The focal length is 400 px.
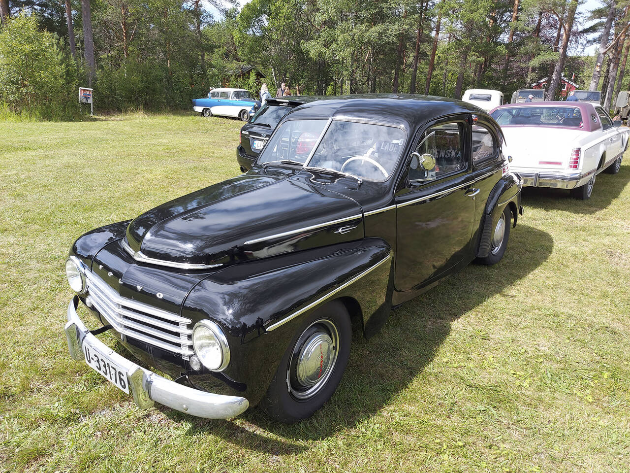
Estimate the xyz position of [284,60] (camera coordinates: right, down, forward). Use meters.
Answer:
(-2.59, -14.83, 34.03)

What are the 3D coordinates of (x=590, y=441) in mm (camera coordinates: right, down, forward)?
(1684, 1251, 2465)

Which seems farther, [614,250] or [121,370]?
[614,250]

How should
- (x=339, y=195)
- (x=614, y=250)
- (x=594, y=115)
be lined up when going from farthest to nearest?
1. (x=594, y=115)
2. (x=614, y=250)
3. (x=339, y=195)

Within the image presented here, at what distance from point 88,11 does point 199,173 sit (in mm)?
19665

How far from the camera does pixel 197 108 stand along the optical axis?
2317 cm

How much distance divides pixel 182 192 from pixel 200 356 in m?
5.91

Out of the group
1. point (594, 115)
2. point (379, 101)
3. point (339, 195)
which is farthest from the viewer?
point (594, 115)

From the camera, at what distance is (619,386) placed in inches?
116

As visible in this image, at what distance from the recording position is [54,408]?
260cm

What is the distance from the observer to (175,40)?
96.0 ft

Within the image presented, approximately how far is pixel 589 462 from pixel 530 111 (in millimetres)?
7117

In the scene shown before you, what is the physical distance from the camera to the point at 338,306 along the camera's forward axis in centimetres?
257

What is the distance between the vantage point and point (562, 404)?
2758 millimetres

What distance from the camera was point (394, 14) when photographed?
29781mm

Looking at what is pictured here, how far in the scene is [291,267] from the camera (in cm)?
239

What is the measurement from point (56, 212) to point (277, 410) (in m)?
5.76

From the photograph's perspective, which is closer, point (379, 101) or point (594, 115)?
point (379, 101)

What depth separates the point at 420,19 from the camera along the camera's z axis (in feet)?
98.1

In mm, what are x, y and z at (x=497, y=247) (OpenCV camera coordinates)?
(2251, 136, 4973)

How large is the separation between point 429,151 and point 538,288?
7.08 feet

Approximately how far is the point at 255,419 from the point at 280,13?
34997mm
